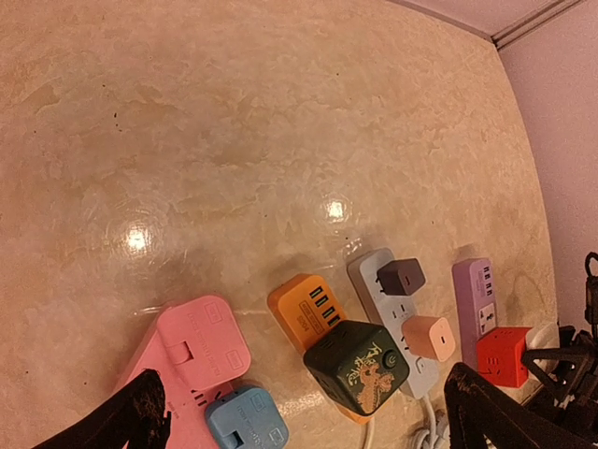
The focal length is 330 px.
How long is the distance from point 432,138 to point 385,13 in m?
0.215

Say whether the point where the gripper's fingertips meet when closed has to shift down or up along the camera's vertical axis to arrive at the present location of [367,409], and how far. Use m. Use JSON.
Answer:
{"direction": "down", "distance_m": 0.086}

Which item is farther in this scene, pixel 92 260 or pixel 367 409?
pixel 92 260

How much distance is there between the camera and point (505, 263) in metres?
0.443

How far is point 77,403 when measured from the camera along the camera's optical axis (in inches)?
8.37

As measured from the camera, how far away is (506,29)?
556mm

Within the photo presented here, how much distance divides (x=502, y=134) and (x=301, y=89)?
38.8cm

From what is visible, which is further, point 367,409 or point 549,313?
point 549,313

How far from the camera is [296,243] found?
0.315 metres

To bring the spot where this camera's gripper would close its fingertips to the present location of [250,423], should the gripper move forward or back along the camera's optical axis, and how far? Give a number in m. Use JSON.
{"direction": "forward", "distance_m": 0.133}

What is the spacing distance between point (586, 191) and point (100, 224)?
795 millimetres

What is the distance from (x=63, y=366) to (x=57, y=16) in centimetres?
36.0

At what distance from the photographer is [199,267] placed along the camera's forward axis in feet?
0.908

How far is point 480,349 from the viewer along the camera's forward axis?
1.155 feet

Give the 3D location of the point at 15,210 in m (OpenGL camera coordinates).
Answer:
(-0.253, 0.013, -0.216)

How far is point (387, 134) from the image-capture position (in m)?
0.381

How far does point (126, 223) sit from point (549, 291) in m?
0.688

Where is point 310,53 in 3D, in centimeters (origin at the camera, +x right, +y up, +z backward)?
(1.3, 20.3, -35.7)

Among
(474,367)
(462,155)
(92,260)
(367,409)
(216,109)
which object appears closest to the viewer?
(367,409)

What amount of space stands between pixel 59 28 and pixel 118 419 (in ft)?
1.256

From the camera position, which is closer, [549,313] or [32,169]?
[32,169]

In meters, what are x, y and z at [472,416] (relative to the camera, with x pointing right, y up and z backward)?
(0.050, -0.055, -0.076)

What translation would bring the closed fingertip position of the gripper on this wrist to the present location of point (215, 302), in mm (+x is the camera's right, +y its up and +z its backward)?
(-61, -4, -129)

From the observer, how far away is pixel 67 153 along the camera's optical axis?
0.242 m

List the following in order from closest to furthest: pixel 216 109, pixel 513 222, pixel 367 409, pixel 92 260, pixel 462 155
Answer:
pixel 367 409 < pixel 92 260 < pixel 216 109 < pixel 462 155 < pixel 513 222

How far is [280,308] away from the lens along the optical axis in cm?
26.8

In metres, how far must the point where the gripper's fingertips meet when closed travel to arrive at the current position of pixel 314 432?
0.254
